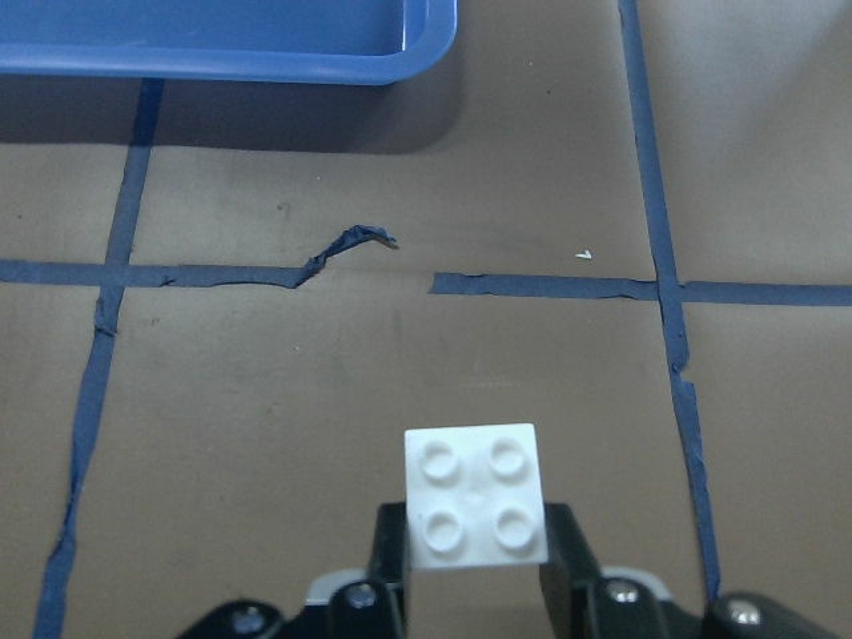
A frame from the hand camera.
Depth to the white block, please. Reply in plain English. Looks like 0.146 m.
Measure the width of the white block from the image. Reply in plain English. Around 0.032 m, I'd say.
